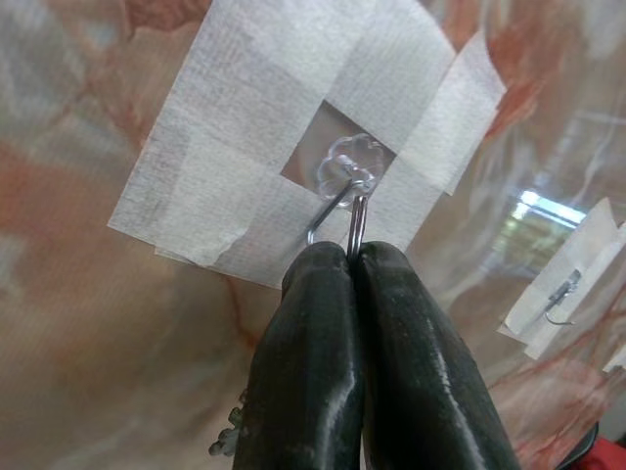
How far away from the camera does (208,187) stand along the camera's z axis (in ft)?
0.311

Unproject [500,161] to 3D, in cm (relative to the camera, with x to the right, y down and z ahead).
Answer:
(7.0, -2.6, 14.8)

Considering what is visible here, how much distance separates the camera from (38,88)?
0.230 ft

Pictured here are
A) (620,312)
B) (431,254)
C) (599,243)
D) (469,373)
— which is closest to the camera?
(469,373)

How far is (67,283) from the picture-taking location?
0.295 feet

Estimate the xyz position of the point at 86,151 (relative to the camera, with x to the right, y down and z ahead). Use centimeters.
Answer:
(-4.5, -1.6, 7.9)

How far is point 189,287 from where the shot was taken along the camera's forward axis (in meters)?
0.107

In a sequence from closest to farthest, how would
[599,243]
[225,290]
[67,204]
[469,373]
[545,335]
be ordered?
1. [469,373]
2. [67,204]
3. [225,290]
4. [599,243]
5. [545,335]

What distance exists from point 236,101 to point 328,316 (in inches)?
2.07

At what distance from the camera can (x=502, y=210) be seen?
0.547 ft

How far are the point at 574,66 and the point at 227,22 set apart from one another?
0.129m

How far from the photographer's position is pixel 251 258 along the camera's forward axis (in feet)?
0.369

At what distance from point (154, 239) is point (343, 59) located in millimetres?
63

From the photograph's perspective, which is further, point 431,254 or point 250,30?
point 431,254

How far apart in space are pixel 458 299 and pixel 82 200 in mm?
161

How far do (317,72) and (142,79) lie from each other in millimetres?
39

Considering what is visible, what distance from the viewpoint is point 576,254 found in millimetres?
232

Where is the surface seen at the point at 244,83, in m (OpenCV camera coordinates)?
(-0.015, -0.032, 0.087)

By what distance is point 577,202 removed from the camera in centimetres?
19.9

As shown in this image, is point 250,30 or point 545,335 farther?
point 545,335

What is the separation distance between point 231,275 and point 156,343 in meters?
0.028

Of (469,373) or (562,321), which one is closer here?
(469,373)

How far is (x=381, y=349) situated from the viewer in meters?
0.063
